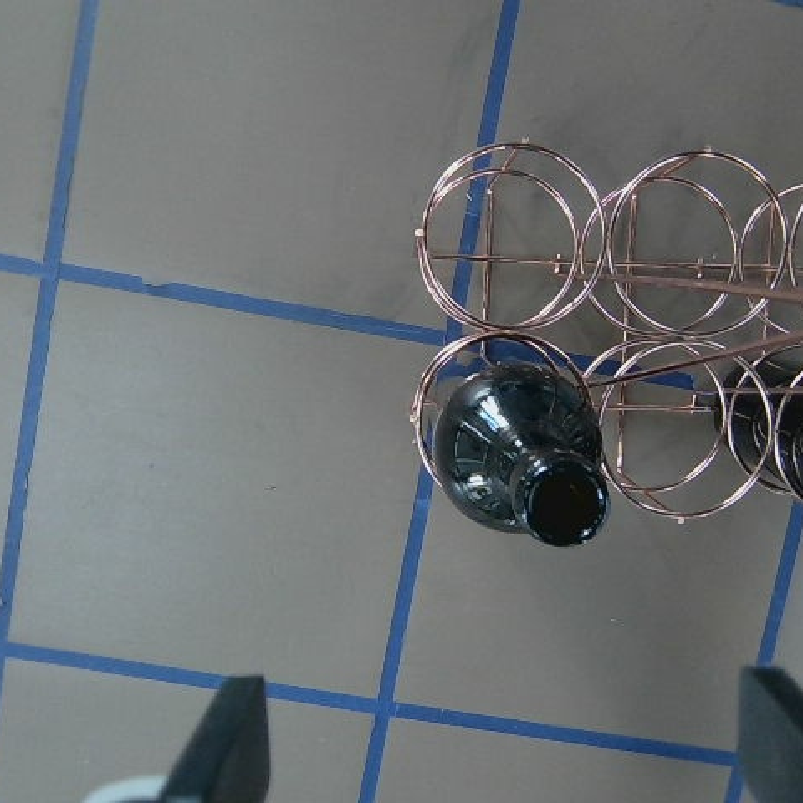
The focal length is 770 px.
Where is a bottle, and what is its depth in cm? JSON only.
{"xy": [516, 439], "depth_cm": 29.4}
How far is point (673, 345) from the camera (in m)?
0.47
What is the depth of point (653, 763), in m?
0.50
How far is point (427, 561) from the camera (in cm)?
48.4
